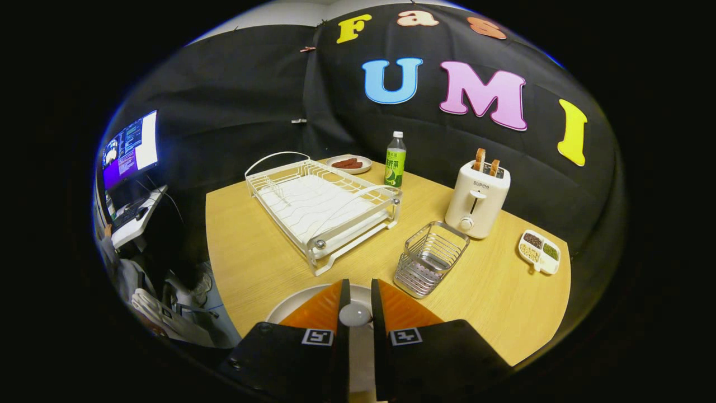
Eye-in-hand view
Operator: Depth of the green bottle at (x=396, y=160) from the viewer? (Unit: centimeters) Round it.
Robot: roughly 51 centimeters
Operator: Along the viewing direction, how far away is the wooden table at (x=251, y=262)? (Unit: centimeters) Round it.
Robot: roughly 29 centimeters
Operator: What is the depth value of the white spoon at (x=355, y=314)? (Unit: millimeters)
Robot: roughly 85 millimeters
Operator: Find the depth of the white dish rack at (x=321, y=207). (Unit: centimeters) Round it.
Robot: roughly 45 centimeters
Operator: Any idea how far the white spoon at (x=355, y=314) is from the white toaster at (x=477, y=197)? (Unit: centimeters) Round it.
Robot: roughly 34 centimeters
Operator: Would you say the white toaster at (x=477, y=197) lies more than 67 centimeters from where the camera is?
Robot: no
